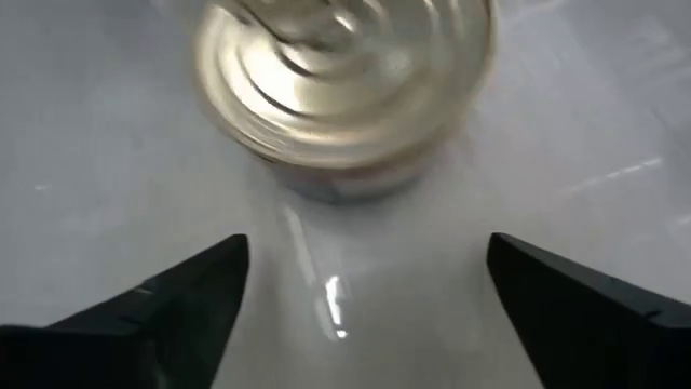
Operator: Can you confirm the silver tin at (339, 81) lies to the right of the end effector?
Robot: nope
